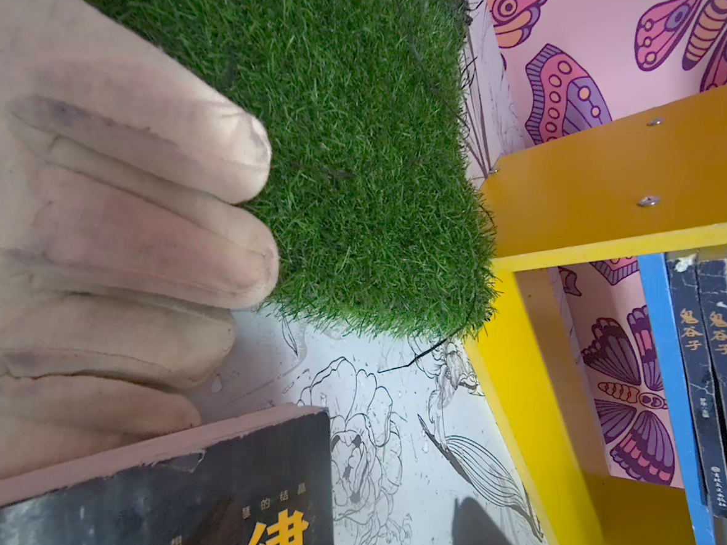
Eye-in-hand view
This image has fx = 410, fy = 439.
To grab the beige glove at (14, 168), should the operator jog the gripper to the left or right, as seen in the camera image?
Left.
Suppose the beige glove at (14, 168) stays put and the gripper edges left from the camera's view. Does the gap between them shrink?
Yes.
